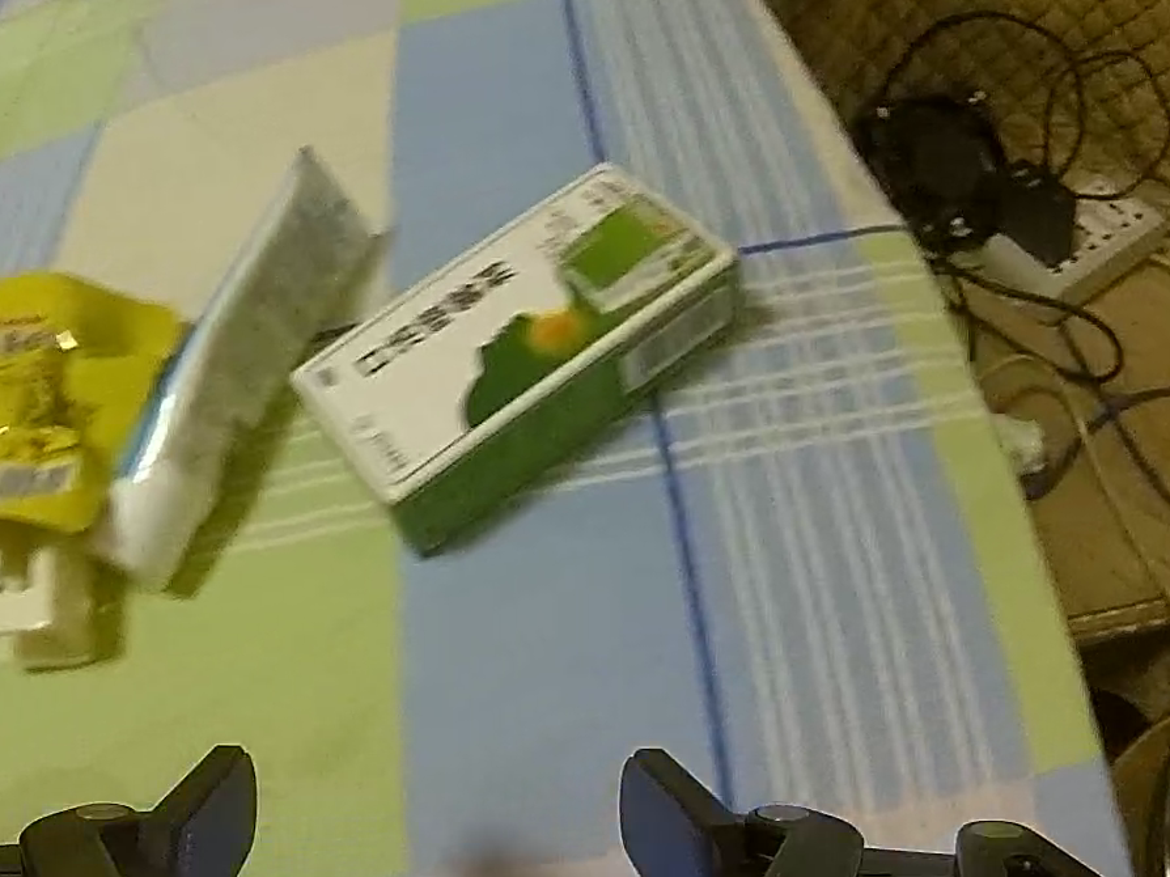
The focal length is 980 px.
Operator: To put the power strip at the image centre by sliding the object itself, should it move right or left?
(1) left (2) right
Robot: (1) left
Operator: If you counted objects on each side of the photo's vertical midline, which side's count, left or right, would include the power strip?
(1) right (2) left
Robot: (1) right
